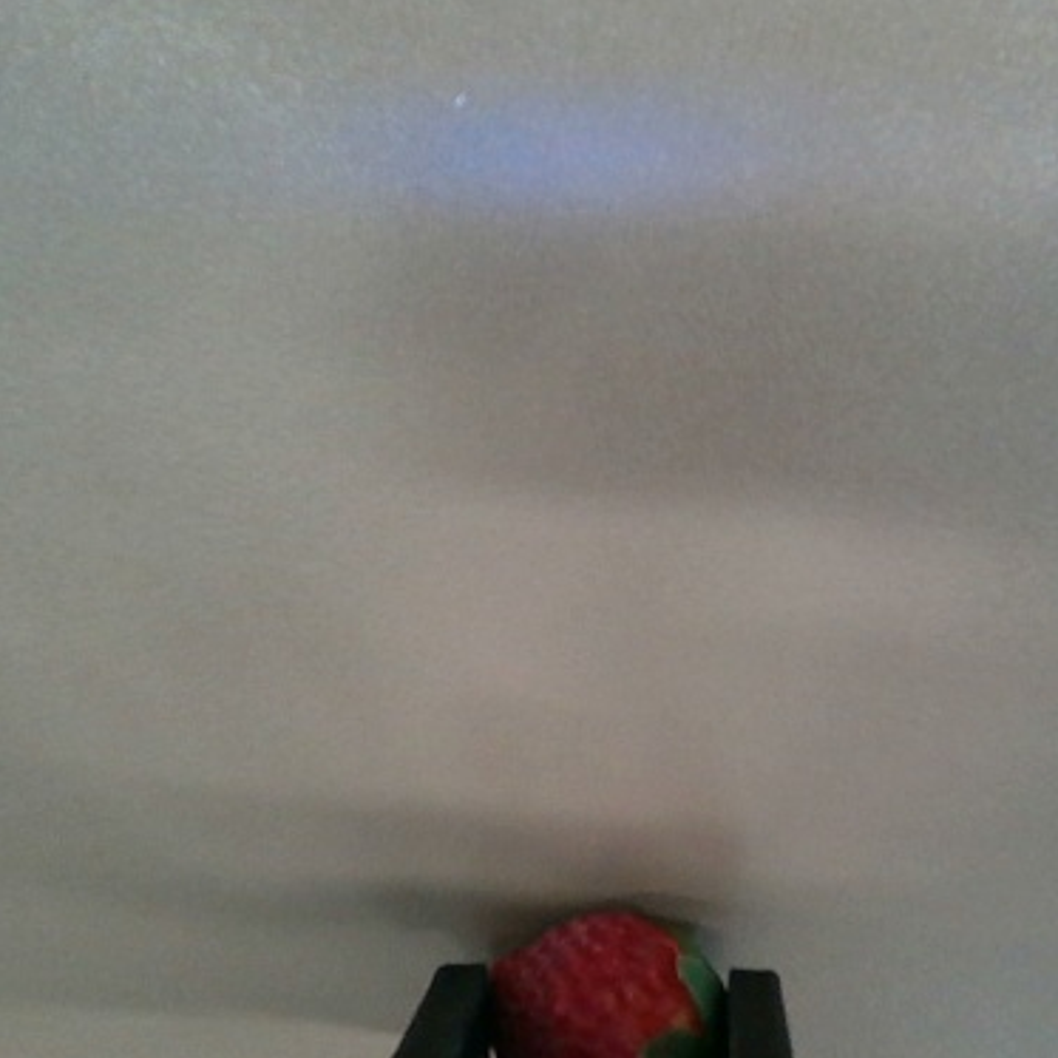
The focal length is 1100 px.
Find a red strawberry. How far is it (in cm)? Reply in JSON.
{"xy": [611, 999], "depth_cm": 14.1}
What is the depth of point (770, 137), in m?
0.12
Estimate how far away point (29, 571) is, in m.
0.14
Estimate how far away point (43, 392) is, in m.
0.13
